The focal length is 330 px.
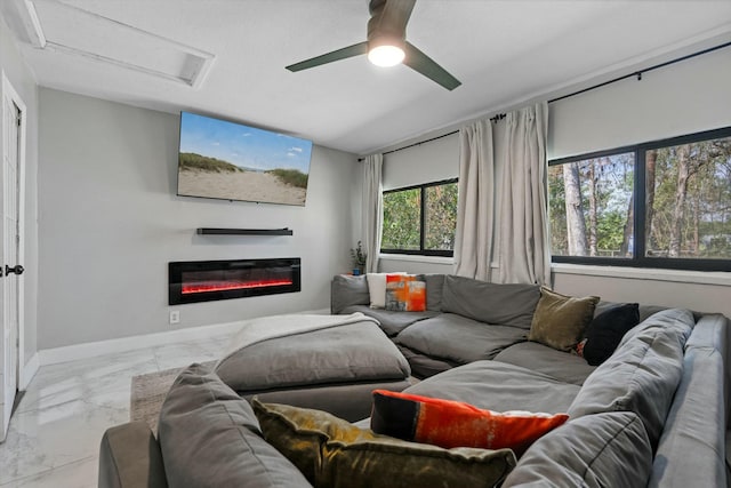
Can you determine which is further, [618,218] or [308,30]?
[618,218]

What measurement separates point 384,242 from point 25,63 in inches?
158

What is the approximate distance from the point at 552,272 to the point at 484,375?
1.66m

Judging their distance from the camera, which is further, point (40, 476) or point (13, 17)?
point (13, 17)

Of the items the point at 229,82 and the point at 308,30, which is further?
the point at 229,82

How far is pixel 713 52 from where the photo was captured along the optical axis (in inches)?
84.1

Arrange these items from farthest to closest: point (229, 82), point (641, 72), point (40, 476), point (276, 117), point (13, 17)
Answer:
point (276, 117) → point (229, 82) → point (641, 72) → point (13, 17) → point (40, 476)

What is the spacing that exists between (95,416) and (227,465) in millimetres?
2308

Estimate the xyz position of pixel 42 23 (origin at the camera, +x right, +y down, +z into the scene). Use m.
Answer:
(-2.09, -1.43, 2.12)

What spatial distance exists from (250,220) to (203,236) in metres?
0.59

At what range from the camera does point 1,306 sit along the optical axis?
191cm

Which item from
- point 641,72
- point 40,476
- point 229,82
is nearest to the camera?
point 40,476

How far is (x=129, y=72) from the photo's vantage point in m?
2.72

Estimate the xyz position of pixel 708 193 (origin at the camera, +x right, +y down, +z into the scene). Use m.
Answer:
(2.36, -0.35, 2.25)

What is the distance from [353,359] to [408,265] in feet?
8.77

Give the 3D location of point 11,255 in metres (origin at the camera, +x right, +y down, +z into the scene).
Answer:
(-2.51, 0.08, 2.31)

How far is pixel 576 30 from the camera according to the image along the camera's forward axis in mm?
2096

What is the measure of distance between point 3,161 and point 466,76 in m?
3.25

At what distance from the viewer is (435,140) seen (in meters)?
4.03

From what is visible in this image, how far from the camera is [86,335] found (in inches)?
125

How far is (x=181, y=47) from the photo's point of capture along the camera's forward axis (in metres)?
2.34

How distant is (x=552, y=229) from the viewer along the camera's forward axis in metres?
3.03

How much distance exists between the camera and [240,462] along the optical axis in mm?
583
